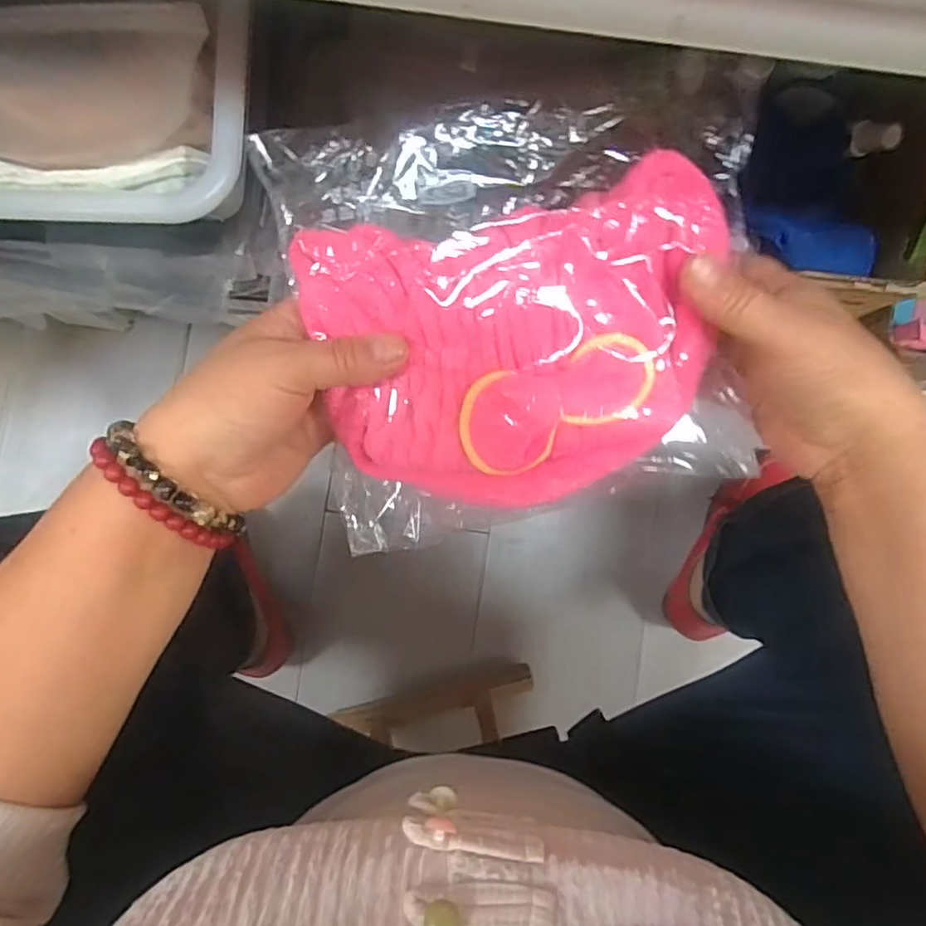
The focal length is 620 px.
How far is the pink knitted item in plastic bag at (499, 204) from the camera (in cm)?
30.4
